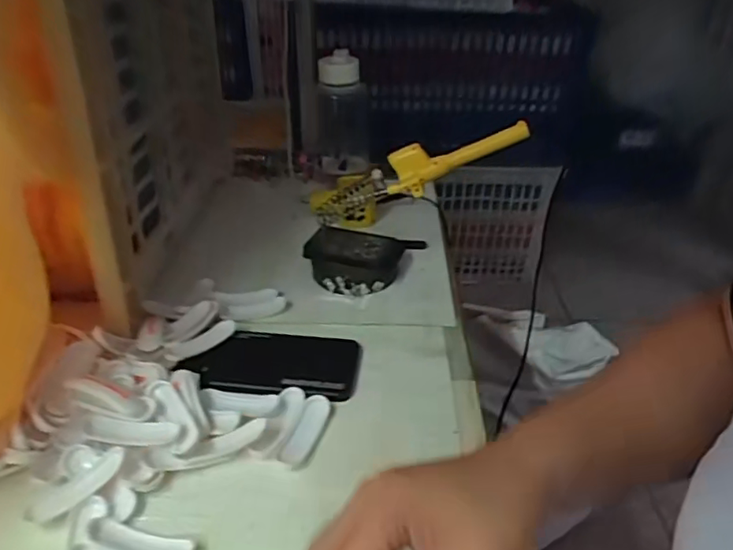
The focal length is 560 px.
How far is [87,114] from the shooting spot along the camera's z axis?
43.0 centimetres

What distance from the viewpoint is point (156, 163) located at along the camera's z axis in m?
0.597

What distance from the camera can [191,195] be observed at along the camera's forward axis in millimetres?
697

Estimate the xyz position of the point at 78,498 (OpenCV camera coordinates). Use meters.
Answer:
(-0.198, 0.153, 0.385)

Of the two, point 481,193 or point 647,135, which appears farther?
point 647,135

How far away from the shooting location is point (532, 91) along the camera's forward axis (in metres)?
1.345

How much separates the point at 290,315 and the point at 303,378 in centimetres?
10.9

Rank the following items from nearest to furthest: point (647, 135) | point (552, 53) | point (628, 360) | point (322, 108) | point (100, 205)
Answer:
point (628, 360), point (100, 205), point (322, 108), point (552, 53), point (647, 135)

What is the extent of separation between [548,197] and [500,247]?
19.6cm

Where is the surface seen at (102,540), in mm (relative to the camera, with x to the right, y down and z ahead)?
(-170, 170, 360)

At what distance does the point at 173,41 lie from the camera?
0.652m

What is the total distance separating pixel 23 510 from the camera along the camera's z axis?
0.377 m

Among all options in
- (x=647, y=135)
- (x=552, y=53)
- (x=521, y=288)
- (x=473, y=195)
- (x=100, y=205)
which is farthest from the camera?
(x=647, y=135)

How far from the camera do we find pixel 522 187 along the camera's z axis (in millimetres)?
1509

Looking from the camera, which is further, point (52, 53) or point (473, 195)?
point (473, 195)

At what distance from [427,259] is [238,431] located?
1.065 feet

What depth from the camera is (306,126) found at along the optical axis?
32.59 inches

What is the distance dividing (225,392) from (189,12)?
46.2 cm

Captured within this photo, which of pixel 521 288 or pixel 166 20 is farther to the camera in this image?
pixel 521 288

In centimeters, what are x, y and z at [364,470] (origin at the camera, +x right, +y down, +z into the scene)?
(-0.1, 14.7, 42.2)

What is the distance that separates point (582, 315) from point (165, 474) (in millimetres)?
1895

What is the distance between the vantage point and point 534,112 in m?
1.341

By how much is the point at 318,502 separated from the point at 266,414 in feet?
0.291
